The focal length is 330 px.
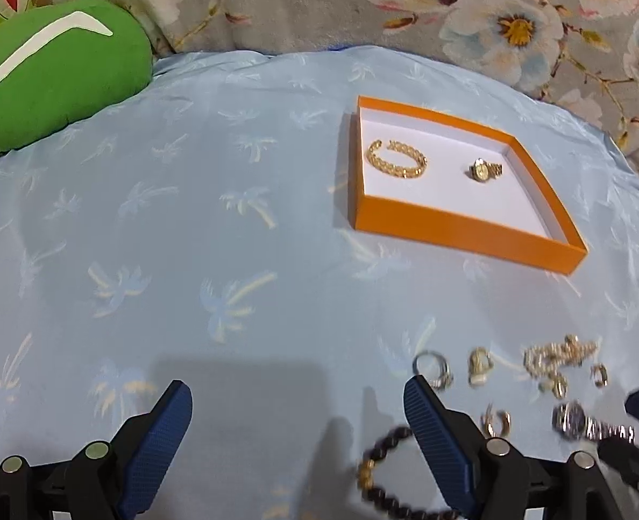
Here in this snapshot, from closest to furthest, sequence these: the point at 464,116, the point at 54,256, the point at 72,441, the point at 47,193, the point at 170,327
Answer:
1. the point at 72,441
2. the point at 170,327
3. the point at 54,256
4. the point at 47,193
5. the point at 464,116

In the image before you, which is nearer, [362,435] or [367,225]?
[362,435]

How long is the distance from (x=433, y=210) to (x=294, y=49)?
0.43 meters

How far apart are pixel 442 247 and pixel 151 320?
0.657ft

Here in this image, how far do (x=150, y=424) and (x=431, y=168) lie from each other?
1.038ft

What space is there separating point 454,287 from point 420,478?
0.12 meters

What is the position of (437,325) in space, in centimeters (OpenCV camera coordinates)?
(7.1, 3.8, 18.6)

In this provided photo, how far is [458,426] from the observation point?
80 mm

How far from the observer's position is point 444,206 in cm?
27.0

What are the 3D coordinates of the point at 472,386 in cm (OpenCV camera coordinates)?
(8.6, 6.8, 16.0)

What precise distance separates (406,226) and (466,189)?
0.384ft

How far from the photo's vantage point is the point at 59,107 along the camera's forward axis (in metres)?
0.32

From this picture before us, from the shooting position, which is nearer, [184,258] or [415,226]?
[184,258]

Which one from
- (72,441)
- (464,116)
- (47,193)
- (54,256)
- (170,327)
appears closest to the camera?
(72,441)

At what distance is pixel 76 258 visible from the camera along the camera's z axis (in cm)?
18.9

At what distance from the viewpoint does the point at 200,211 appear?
231mm

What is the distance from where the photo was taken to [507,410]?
5.97 inches

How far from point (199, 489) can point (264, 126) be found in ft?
1.08

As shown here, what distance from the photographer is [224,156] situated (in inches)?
11.23

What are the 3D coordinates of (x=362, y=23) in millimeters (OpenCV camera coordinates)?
(76, -382, 432)

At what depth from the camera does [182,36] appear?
1.426ft

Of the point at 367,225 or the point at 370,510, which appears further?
the point at 367,225

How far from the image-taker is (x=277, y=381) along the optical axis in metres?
0.15
